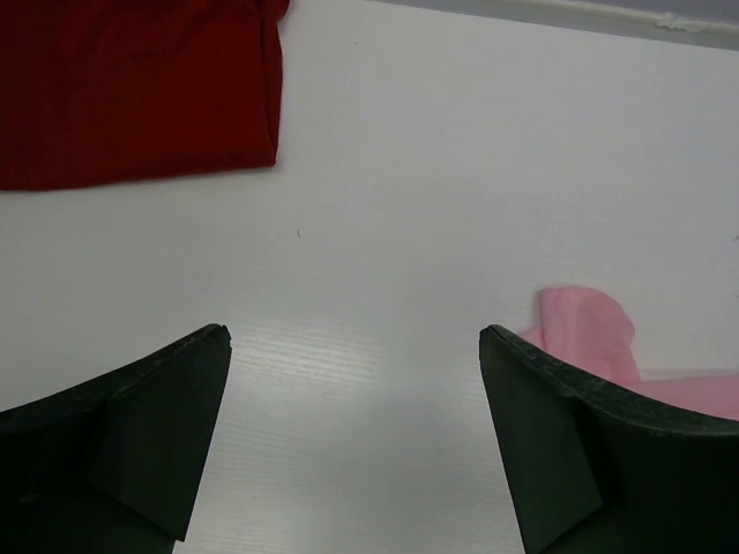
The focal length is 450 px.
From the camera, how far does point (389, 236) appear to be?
0.37 m

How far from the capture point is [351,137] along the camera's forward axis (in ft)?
1.28

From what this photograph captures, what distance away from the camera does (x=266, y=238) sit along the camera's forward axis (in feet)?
1.20

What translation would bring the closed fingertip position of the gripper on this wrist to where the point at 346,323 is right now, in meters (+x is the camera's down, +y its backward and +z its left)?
(0.015, -0.201, 0.014)

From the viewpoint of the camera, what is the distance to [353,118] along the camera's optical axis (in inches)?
15.56

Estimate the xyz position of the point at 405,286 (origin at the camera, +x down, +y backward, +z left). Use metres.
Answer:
(0.003, -0.358, -0.026)

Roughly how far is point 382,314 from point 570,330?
0.481 ft

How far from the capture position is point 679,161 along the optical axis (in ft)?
1.28

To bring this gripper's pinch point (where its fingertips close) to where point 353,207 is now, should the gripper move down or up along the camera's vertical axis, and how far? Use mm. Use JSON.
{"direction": "up", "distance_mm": 79}

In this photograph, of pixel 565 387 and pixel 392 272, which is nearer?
pixel 565 387

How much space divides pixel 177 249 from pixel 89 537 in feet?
1.02

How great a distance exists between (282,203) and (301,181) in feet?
0.08

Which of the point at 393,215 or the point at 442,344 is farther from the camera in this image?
the point at 393,215

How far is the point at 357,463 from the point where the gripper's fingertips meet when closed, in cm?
20.9

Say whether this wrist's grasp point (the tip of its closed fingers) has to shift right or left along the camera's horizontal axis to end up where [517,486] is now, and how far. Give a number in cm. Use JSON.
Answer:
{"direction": "right", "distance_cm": 4.3}

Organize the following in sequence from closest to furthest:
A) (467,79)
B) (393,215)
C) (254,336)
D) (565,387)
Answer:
1. (565,387)
2. (254,336)
3. (393,215)
4. (467,79)

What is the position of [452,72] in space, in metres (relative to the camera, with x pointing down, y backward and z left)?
(-0.192, -0.409, -0.072)

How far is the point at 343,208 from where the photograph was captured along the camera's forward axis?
1.227ft

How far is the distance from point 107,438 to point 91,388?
0.01m

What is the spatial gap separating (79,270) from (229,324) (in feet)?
0.43

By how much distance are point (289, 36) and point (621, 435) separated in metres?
0.45

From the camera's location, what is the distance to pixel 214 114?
36.8 cm

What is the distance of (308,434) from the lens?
0.33 m

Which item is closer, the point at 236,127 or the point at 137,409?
the point at 137,409

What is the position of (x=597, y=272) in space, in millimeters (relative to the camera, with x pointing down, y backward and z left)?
(-9, -364, -182)

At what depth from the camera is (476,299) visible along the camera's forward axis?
1.170ft

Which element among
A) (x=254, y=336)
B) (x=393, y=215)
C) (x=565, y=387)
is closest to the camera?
(x=565, y=387)
